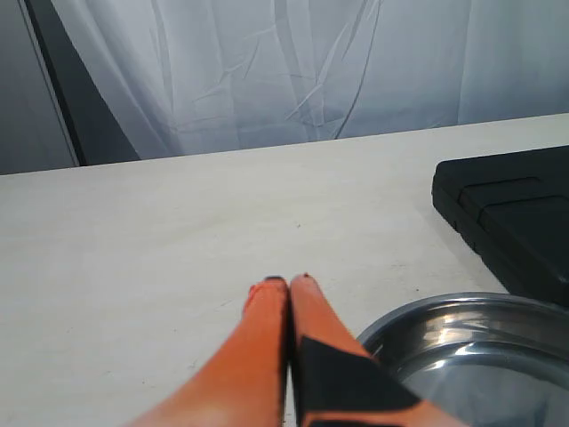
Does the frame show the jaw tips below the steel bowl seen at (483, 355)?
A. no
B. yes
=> A.
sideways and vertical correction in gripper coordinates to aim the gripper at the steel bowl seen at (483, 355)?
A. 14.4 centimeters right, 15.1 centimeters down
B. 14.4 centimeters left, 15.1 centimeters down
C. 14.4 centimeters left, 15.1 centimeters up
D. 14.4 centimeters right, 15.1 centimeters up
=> A.
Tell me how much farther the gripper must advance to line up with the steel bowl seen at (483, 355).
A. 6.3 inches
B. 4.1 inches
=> A.
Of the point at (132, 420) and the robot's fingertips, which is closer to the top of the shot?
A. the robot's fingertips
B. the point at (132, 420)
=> A.
